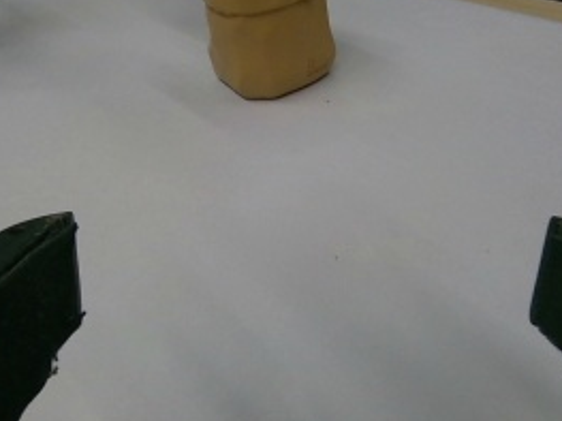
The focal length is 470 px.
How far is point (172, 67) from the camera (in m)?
0.354
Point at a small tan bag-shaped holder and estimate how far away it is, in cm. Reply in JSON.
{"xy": [270, 26], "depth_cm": 27.3}
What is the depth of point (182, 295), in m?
0.197
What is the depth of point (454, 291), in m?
0.183
